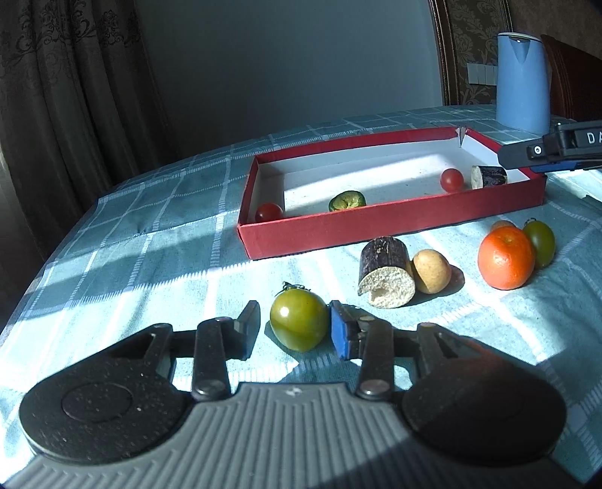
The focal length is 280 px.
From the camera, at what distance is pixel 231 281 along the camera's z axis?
0.216m

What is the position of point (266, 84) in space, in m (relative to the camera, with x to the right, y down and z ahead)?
(-0.111, -0.646, 1.050)

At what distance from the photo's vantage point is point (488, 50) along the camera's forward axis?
741 mm

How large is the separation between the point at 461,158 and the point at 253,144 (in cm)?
41.6

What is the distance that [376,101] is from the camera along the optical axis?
1.045 metres

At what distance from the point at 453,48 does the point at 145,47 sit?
133.1cm

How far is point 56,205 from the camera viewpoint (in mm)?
623

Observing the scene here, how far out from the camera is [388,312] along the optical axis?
16.2 centimetres

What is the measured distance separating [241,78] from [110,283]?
3.532ft

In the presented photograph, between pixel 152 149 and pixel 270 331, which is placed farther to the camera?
pixel 152 149

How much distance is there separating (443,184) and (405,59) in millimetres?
989

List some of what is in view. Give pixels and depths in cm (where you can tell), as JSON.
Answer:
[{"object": "green slice", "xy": [347, 200]}, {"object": "green tomato", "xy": [298, 319], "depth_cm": 13.4}, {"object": "dark cut log", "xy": [385, 271], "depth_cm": 15.4}, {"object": "potato", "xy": [431, 271], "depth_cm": 15.7}, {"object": "red tray", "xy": [391, 220], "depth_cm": 21.3}, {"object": "blue kettle", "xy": [521, 82]}]

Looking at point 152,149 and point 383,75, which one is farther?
point 152,149

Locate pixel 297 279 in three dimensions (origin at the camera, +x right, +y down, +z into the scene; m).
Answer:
(0.003, 0.030, 0.206)

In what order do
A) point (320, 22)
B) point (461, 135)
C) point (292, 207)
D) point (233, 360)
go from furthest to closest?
1. point (320, 22)
2. point (461, 135)
3. point (292, 207)
4. point (233, 360)

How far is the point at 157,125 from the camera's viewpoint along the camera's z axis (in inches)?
43.95

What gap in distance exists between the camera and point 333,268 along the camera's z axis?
20.9 cm

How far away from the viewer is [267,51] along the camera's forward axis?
3.181ft
